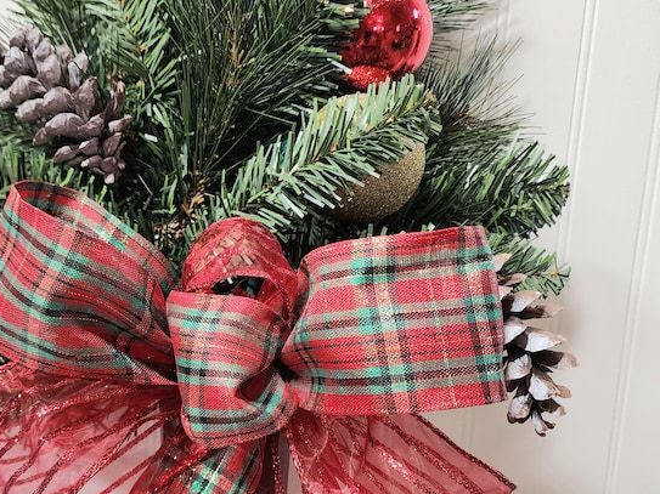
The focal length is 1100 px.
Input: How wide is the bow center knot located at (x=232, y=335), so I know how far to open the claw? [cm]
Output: 4 cm
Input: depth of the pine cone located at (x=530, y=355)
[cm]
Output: 40 cm
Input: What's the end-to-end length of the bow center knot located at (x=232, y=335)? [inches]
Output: 3 in
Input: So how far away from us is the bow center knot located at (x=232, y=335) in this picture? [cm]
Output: 37 cm
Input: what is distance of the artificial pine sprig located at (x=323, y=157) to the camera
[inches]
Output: 16 in
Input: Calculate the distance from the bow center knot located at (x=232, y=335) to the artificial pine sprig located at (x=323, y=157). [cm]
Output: 8 cm
